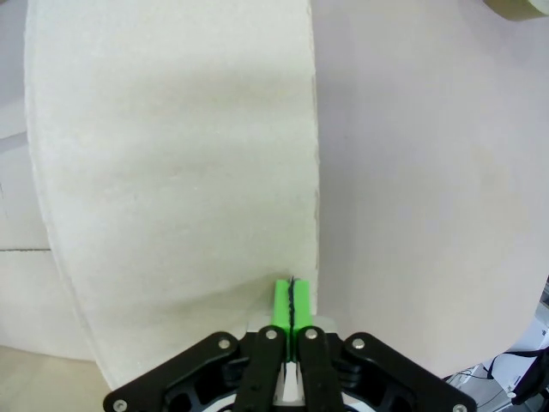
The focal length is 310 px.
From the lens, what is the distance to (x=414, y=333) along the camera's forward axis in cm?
27.3

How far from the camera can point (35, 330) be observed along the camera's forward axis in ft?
0.742

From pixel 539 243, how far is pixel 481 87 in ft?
0.684

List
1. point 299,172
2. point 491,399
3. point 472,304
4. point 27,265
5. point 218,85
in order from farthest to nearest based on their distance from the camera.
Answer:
point 491,399 → point 472,304 → point 27,265 → point 299,172 → point 218,85

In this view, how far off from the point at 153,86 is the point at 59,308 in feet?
0.755

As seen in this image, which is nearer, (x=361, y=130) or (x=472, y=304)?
(x=361, y=130)

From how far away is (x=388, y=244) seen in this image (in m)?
0.235

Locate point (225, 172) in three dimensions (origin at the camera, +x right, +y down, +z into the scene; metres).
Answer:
(-0.021, -0.018, 0.130)

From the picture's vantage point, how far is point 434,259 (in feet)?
0.807

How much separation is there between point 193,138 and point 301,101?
0.049 meters

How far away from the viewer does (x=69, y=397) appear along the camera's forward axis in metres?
0.195

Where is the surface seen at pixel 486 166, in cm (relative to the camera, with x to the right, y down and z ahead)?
(18.8, -4.2, 22.4)

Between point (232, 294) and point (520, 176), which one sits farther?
point (520, 176)

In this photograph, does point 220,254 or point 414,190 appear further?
point 414,190

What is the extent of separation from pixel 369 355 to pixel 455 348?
28.7cm

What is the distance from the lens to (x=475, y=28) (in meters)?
0.184

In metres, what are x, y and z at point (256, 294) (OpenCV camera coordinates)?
(-0.010, 0.041, 0.151)

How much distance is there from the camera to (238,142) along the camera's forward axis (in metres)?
0.127

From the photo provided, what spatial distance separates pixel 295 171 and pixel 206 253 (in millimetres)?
56

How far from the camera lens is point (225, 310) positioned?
150mm

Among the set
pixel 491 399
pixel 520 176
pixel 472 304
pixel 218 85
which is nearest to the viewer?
pixel 218 85

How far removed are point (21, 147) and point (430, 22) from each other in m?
0.331

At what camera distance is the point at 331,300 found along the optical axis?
0.246 metres
